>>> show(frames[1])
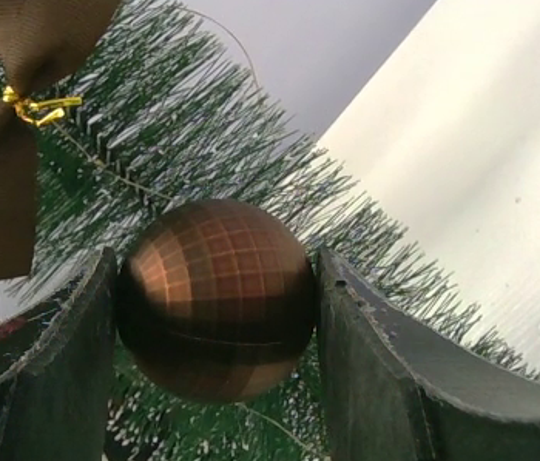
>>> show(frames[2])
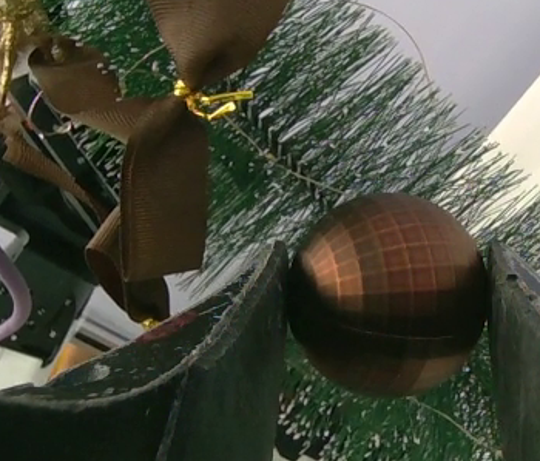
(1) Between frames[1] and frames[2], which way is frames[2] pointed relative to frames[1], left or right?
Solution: Left.
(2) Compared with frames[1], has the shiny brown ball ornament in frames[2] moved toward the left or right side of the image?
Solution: Right.
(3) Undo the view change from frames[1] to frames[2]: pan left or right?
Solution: Right.
